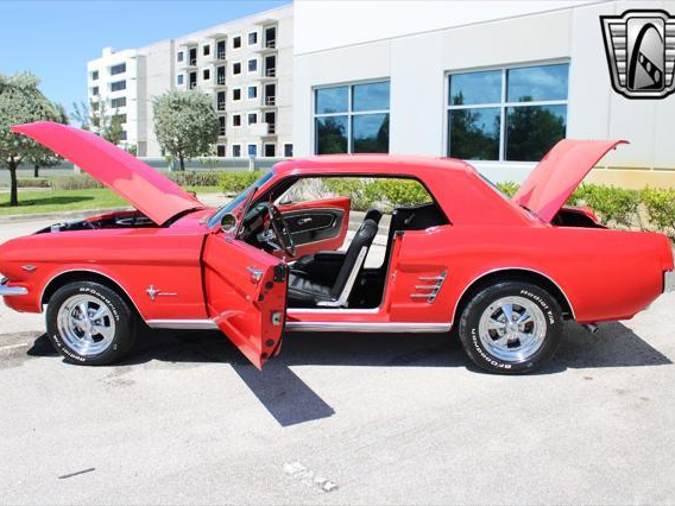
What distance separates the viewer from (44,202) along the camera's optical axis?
68.4 ft

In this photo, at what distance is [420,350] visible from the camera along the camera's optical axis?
18.3 feet

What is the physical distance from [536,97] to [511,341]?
9422 mm

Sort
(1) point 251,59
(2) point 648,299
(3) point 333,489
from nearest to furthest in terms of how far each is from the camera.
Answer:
(3) point 333,489
(2) point 648,299
(1) point 251,59

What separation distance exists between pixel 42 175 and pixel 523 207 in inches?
1833

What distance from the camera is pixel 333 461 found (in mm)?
3645

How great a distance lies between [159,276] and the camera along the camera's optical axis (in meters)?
4.95

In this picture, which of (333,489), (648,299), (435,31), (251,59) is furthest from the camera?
(251,59)

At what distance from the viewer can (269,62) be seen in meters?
73.2

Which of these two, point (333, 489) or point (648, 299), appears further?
point (648, 299)

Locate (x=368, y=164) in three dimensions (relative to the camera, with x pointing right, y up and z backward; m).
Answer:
(0.24, 0.68, -5.01)

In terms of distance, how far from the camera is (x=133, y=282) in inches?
196

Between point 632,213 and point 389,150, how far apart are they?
6.65 m

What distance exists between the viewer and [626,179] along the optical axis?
11831 mm

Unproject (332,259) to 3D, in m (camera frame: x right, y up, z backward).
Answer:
(-0.05, -0.06, -6.24)

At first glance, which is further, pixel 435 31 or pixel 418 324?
pixel 435 31

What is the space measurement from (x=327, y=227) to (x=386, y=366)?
6.31 feet

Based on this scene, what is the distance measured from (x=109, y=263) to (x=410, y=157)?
8.20 ft

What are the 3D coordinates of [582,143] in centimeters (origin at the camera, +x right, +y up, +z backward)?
(228, 102, -609)

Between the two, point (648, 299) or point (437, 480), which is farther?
point (648, 299)

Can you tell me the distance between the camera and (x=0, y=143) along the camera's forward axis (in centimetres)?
1877

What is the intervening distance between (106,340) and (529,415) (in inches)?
127

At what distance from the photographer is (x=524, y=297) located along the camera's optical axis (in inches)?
191
